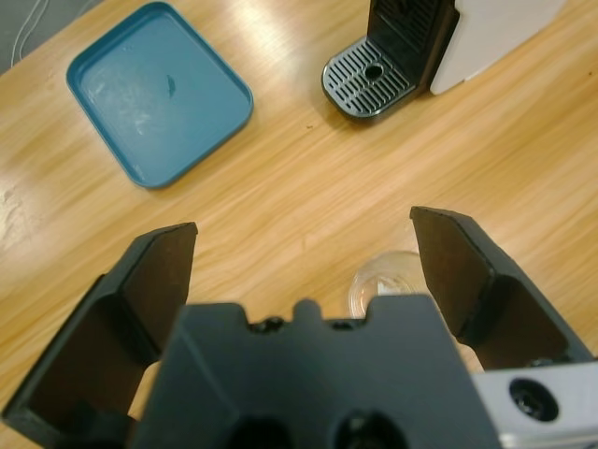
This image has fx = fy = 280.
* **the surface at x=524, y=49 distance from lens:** 30.6 centimeters
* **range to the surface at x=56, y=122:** 35.4 centimeters
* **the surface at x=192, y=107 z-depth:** 33.5 centimeters
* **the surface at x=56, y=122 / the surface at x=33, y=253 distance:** 17.3 centimeters
